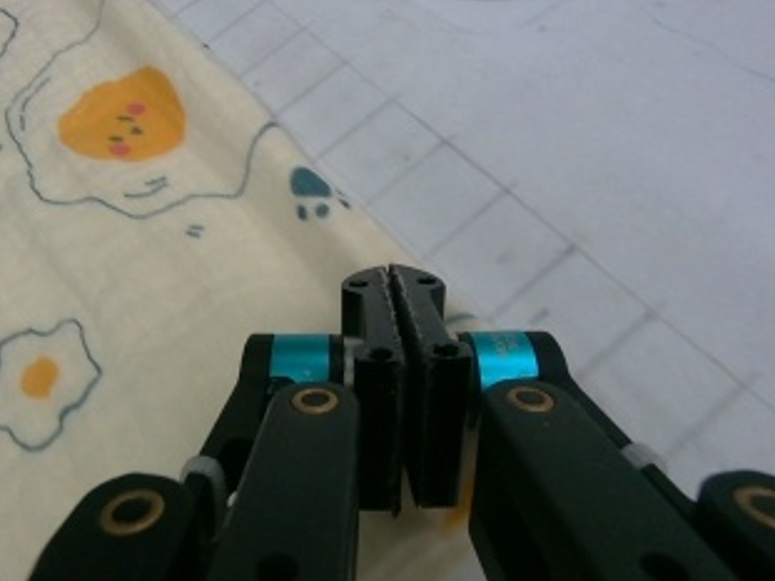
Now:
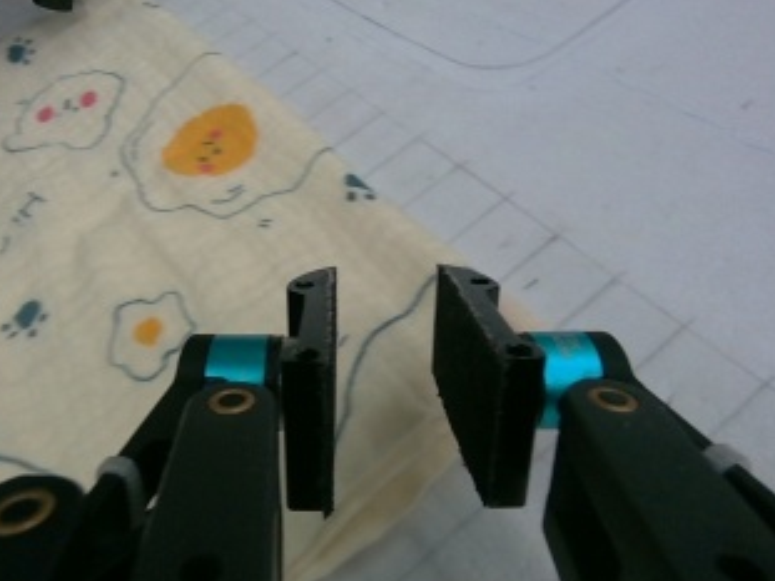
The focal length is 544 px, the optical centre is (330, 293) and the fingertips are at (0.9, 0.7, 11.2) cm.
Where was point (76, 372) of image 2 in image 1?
out of view
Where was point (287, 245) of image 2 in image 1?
[224, 262]
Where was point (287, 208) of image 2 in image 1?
[224, 212]
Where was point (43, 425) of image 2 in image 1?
out of view
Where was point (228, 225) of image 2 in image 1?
[145, 229]
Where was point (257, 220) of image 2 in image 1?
[185, 226]
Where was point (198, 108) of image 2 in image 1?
[114, 70]
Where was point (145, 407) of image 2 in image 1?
[35, 490]
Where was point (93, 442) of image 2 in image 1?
out of view
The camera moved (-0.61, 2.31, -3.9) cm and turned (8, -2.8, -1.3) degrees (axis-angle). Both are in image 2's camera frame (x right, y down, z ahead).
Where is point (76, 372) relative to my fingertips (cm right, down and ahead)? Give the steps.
Match in image 1: out of view, so can't triangulate
Estimated depth ~ 15.7 cm
Right of the camera = (x - centre x) * depth / focal length = (76 - 330) * 15.7 / 544 = -7.3 cm
Down from the camera = (y - centre y) * depth / focal length = (372 - 293) * 15.7 / 544 = 2.3 cm
Offset = (right, down, depth) - fingertips = (-7.3, 2.3, 15.7) - (0.9, 0.7, 11.2) = (-8.2, 1.6, 4.5) cm
If I closed now, would that point be between the fingertips? no
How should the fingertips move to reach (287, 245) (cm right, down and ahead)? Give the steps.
Match in image 1: (224, 262)
Lens distortion: small
Corrected for the turn = (224, 262) rotated by (-8, 2.8, 1.3) degrees = (251, 336)
Disparity in y = 336 - 245 = 91 px
Pixels from centre = 336 - 293 = 43 px
Depth = (focal length * move down - pixels from centre * move ahead) / disparity = (544 * 2.31 - 43 * (-3.9)) / 91 = (1256.64 - (-167.7)) / 91 = 1424.34 / 91 = 15.7 cm
Right of the camera = (x - centre x) * depth / focal length = (287 - 330) * 15.7 / 544 = -1.2 cm
Down from the camera = (y - centre y) * depth / focal length = (245 - 293) * 15.7 / 544 = -1.4 cm
Offset = (right, down, depth) - fingertips = (-1.2, -1.4, 15.7) - (0.9, 0.7, 11.2) = (-2.1, -2.1, 4.5) cm
If I closed now, would that point be between the fingertips? no
